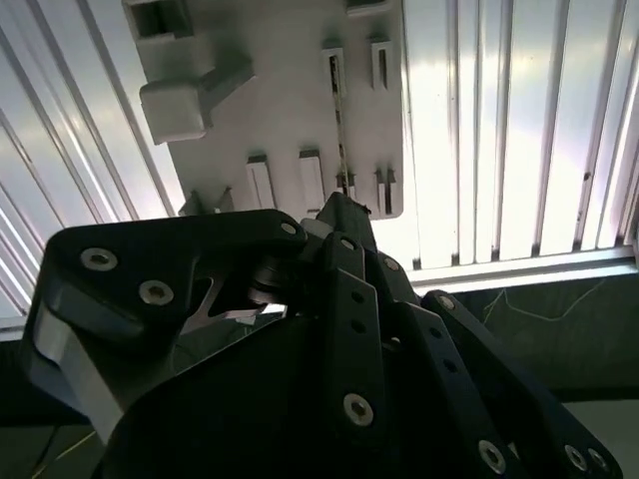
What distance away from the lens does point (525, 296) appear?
145.0cm

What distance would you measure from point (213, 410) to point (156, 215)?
0.373m

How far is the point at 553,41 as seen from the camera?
300 mm

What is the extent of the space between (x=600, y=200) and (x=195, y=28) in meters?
0.388

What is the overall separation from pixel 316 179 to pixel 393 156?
0.234 feet

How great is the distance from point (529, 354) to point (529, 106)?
1.559 m

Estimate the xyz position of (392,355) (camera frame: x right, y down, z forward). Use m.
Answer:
(0.018, 0.028, 0.094)

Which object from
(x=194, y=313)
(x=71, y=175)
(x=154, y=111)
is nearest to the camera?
(x=194, y=313)

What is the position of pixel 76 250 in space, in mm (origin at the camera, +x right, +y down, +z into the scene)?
(-46, 3, 75)

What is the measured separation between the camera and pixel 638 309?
1.463 meters

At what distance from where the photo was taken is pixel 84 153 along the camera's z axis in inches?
14.52

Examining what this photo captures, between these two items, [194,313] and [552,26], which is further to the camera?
[552,26]

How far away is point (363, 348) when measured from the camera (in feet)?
0.265

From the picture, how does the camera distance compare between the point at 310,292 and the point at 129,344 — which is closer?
the point at 129,344

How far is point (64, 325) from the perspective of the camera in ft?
0.238

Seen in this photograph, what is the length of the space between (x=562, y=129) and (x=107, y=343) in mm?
379

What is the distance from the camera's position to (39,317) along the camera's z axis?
7.6 cm

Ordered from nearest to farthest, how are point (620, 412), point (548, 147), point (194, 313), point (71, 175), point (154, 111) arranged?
point (194, 313) < point (154, 111) < point (548, 147) < point (71, 175) < point (620, 412)

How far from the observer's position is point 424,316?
0.335 feet

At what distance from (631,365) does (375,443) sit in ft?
6.785

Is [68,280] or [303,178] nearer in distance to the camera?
[68,280]

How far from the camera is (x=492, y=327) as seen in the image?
1530 millimetres

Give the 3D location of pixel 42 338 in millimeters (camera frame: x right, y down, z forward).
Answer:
(-54, 20, 77)
